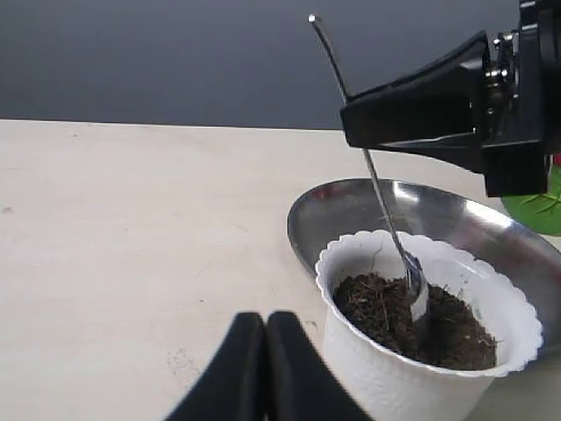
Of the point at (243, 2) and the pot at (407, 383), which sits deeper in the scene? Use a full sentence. Measured from the camera, the farther of the point at (243, 2) and the pot at (407, 383) is the point at (243, 2).
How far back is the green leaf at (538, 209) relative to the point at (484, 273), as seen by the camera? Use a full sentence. Along the optical axis, the green leaf at (538, 209) lies beyond the point at (484, 273) by 21.0 centimetres.
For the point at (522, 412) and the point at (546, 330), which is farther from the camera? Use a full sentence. Given the point at (522, 412) and the point at (546, 330), the farther one from the lens is the point at (546, 330).
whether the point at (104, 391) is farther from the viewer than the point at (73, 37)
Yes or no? no
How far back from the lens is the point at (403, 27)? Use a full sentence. The camera sees the point at (403, 27) at a depth of 99.7 centimetres.
